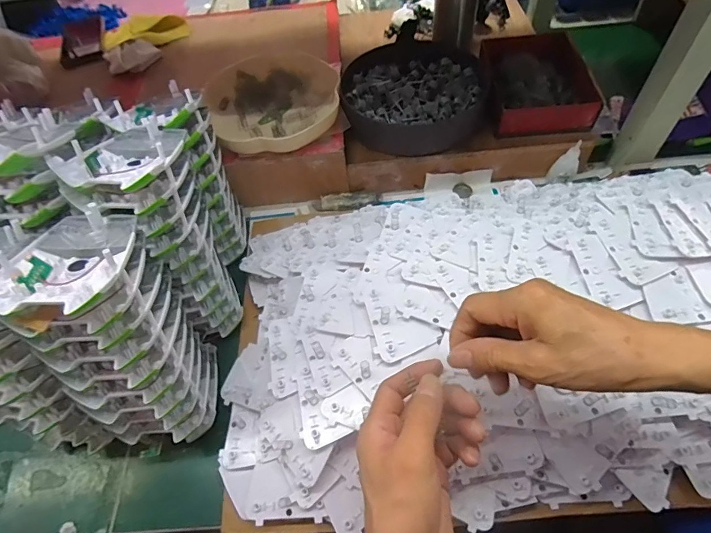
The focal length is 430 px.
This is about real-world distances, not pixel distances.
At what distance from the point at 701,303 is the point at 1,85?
96.4 centimetres

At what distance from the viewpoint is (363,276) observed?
46.3cm

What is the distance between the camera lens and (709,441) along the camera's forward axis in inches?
15.42

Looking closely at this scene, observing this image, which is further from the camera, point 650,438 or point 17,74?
point 17,74

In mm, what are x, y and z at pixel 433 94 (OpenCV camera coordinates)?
(116, -258, 640)

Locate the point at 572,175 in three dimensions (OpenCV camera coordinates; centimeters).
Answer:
(30.6, -12.9, 60.4)

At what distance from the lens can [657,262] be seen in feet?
1.35

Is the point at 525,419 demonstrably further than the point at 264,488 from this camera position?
No

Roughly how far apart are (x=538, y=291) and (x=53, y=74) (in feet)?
2.92

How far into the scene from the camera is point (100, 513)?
1.451 feet

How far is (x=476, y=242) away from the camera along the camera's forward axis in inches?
18.02

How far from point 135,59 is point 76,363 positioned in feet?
1.93

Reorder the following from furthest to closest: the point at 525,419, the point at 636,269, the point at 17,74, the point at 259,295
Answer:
the point at 17,74, the point at 259,295, the point at 636,269, the point at 525,419

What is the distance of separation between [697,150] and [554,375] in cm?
58.8

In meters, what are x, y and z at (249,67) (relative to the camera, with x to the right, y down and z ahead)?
(-0.163, -0.307, 0.659)

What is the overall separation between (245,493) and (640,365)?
0.36 meters

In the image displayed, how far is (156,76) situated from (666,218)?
765 mm

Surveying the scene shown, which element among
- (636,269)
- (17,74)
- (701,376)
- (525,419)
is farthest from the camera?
(17,74)

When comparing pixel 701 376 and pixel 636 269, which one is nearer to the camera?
pixel 701 376

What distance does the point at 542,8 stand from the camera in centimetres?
84.6

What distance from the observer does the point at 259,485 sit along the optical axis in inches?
16.42

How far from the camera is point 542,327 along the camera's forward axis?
0.901 feet

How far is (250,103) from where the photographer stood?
63.1cm
